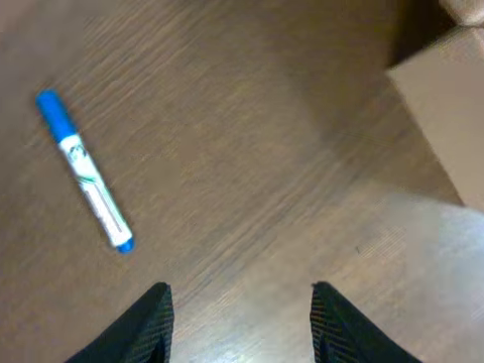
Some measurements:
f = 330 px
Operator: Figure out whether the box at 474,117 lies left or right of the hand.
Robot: right
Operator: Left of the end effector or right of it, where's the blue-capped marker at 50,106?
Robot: left
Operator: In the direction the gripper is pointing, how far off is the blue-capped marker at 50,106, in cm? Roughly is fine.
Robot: 18 cm
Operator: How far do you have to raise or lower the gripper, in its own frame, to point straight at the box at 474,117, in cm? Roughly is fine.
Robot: up: 2 cm
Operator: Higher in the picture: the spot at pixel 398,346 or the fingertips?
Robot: the fingertips
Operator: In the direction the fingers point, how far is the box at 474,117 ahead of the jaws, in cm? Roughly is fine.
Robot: 12 cm
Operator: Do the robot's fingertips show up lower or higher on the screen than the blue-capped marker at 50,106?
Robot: lower
